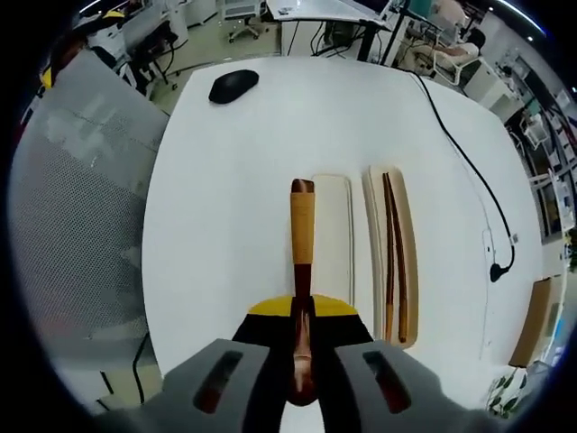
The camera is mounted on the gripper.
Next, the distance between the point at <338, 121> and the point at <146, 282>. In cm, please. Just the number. 38.8
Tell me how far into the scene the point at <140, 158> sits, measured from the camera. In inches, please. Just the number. 9.6
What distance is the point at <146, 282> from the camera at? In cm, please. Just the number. 19.2
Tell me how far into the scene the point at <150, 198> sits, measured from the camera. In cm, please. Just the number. 23.0
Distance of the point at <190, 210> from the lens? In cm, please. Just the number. 22.8
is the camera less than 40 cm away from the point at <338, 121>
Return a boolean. True
